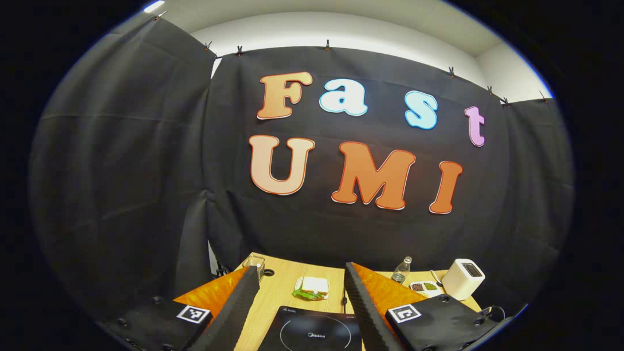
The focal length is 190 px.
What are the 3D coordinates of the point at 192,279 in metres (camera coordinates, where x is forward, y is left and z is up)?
(0.729, 0.691, -0.676)

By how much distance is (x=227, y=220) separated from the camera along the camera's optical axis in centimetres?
98.3

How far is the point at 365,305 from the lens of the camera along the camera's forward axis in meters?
0.074

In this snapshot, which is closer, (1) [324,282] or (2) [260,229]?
(1) [324,282]

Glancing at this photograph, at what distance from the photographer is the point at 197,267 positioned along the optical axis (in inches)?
31.70

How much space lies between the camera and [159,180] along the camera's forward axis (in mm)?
606

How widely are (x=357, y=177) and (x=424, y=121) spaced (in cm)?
46.7

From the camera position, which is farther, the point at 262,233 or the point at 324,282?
the point at 262,233

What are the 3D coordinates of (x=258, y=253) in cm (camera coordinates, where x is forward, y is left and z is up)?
(91.7, 29.9, -50.4)

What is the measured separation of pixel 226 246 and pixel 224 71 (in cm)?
128.9

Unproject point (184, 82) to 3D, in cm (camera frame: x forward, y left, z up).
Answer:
(66.5, 64.9, 57.9)

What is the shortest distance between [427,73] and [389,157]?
60.8 cm

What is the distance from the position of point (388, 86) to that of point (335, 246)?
0.942 meters

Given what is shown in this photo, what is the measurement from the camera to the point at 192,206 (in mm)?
839

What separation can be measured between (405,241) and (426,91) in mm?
865

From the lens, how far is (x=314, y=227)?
87.8cm

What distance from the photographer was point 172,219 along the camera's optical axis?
2.239 ft

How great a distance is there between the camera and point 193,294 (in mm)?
72

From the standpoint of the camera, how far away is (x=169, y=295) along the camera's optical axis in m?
0.517

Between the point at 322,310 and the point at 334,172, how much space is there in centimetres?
67.1
